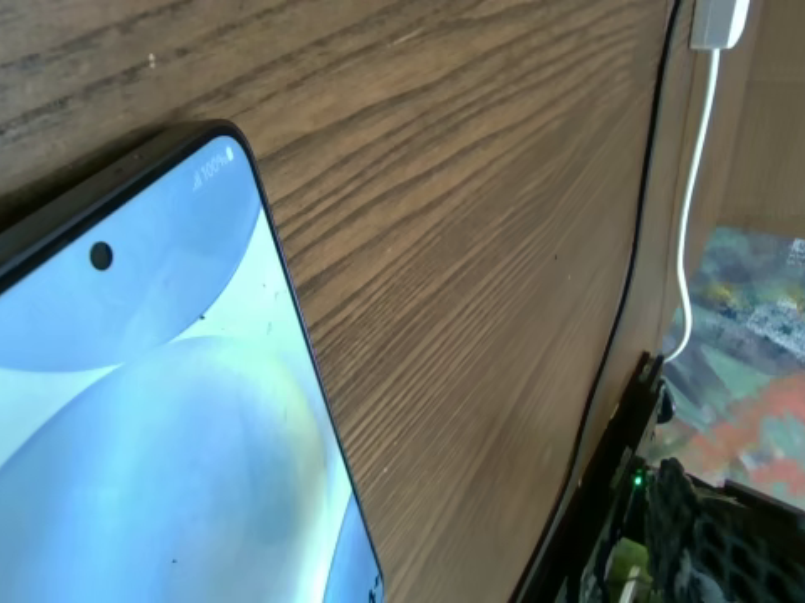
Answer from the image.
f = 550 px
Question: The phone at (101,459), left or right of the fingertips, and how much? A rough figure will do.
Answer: 4cm left

